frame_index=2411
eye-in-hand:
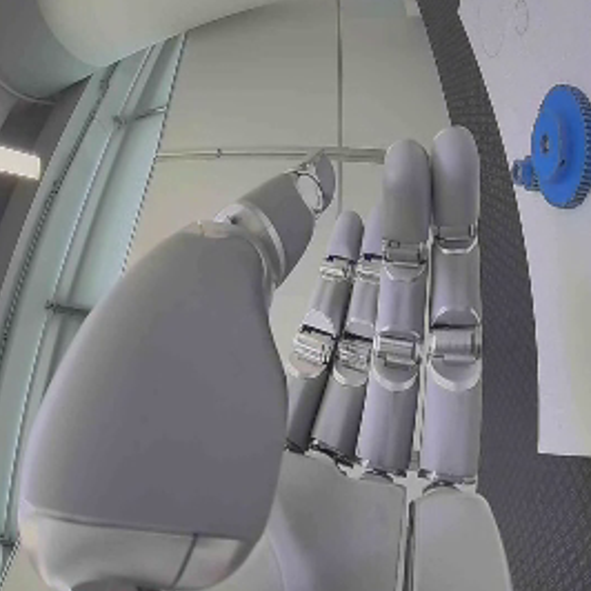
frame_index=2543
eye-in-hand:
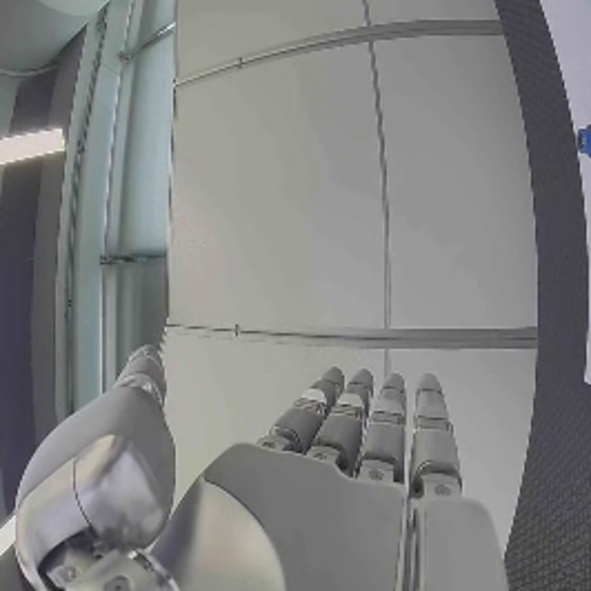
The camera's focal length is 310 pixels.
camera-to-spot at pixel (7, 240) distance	1.17 m
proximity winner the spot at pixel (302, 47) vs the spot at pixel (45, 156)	the spot at pixel (302, 47)
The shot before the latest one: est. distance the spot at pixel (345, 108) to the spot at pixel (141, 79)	1.82 m
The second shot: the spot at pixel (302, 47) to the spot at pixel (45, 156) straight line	1.55 m
